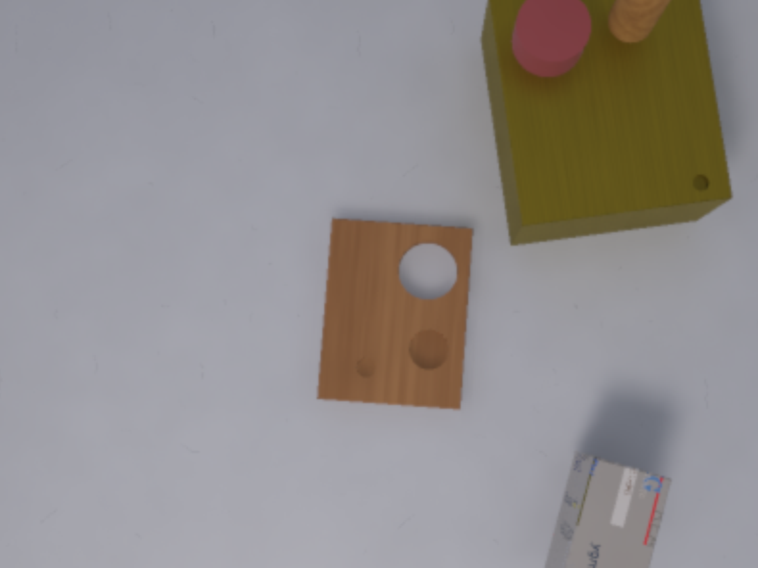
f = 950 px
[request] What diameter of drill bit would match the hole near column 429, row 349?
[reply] about 2.2 cm
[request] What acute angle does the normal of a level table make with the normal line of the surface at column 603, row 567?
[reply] about 0°
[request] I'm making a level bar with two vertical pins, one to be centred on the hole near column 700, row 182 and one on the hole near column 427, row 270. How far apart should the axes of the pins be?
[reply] about 13.8 cm
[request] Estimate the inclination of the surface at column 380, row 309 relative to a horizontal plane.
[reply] about 0°
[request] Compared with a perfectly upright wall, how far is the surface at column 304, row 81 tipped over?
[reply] about 90°
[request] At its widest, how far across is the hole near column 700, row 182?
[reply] about 0.8 cm
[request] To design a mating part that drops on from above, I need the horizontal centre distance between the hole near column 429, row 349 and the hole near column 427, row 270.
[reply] about 4.3 cm
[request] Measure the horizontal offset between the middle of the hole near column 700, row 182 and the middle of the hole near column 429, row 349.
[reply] about 15.4 cm
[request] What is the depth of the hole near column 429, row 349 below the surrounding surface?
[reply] about 0.4 cm
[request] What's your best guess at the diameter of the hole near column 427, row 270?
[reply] about 3.2 cm
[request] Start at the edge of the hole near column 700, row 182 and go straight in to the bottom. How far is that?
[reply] about 0.4 cm
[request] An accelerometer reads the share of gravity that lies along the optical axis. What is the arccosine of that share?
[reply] about 7°
